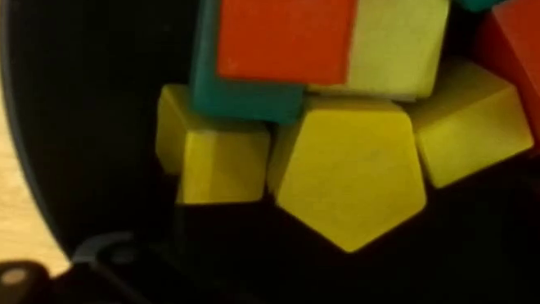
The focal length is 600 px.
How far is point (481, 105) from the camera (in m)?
0.145
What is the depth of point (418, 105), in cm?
15.2
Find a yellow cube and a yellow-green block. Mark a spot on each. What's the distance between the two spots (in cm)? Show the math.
Yellow cube: pixel (470, 120), depth ≈ 14.6 cm
Yellow-green block: pixel (347, 184), depth ≈ 14.2 cm
Offset across the image ≈ 3.4 cm
Depth offset = 14.6 − 14.2 = 0.4 cm
Straight-line distance = √(offset across the image² + depth offset²) = √(3.4² + 0.4²) = 3.4 cm
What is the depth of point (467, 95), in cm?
14.8
